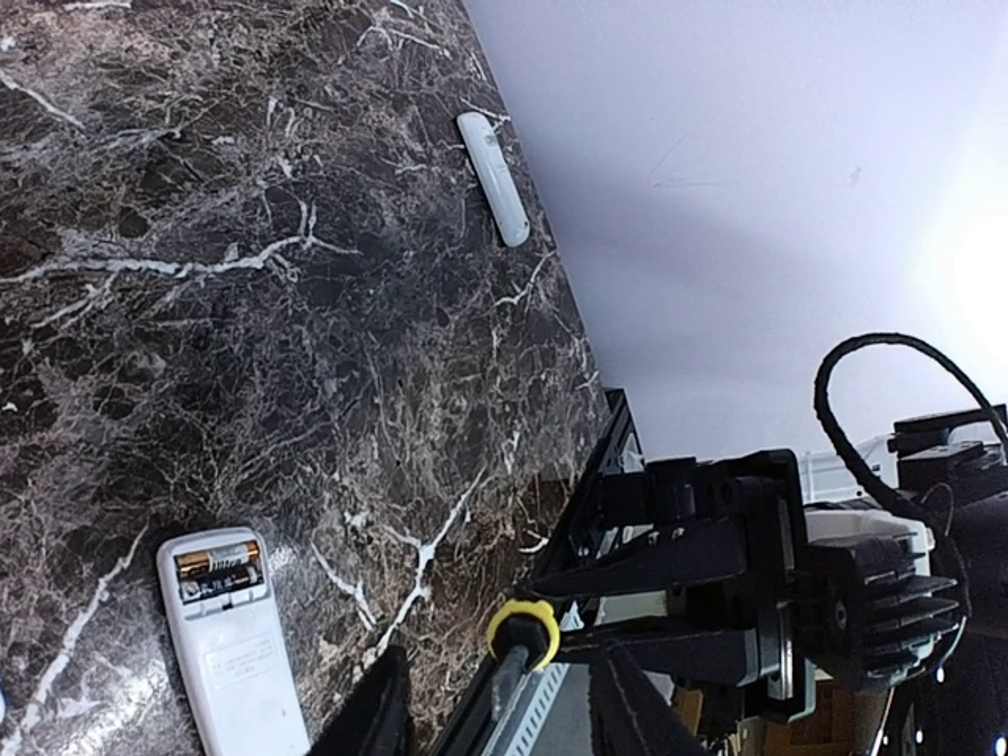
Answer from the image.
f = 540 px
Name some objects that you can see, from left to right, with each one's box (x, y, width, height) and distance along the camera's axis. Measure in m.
- white remote control: [158, 528, 152, 228]; 0.201 m
- battery: [175, 540, 85, 40]; 0.199 m
- battery: [180, 565, 83, 38]; 0.201 m
- white remote control: [457, 112, 72, 135]; 0.494 m

